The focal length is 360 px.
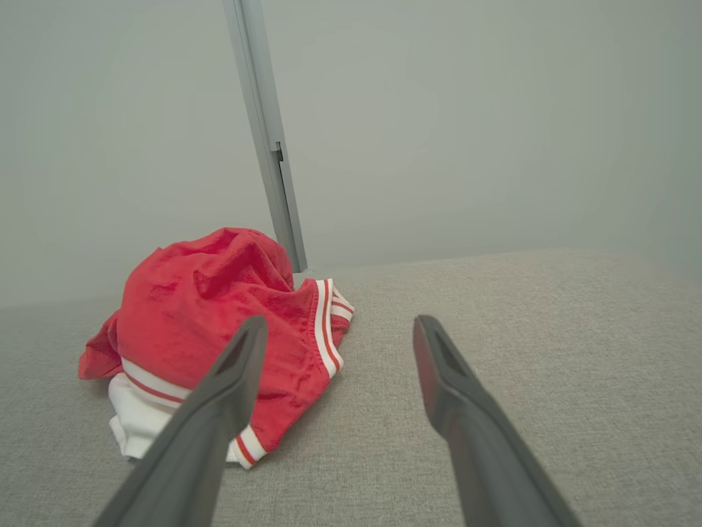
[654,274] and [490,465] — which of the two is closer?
[490,465]

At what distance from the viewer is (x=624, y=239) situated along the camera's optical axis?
0.72 metres

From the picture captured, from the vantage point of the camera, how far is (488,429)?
0.07 m

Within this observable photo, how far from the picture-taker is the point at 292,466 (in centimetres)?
19.5

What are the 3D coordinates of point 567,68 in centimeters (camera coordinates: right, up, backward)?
(35.3, 31.7, -61.9)

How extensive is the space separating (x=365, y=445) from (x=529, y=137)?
2.102 feet

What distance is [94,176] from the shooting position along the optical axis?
0.72 meters

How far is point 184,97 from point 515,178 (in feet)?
2.05

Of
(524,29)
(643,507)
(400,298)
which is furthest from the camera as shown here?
(524,29)

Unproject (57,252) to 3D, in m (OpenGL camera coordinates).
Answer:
(-0.663, 0.025, -0.779)

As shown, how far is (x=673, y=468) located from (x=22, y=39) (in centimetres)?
101.6

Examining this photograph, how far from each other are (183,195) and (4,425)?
56.1 cm

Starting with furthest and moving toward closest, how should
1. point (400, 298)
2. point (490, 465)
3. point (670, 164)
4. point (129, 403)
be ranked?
point (670, 164), point (400, 298), point (129, 403), point (490, 465)

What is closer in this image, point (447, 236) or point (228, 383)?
point (228, 383)

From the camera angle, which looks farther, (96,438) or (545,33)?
(545,33)

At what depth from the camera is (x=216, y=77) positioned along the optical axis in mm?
655

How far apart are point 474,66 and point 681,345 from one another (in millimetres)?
527

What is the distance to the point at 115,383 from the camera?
23.5 cm

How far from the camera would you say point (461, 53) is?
0.62 meters

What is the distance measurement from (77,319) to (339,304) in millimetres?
328

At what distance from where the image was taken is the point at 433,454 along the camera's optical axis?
0.20m

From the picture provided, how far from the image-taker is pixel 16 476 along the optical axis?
201 mm

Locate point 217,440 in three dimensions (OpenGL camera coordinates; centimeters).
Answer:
(-2.6, -3.5, -6.8)
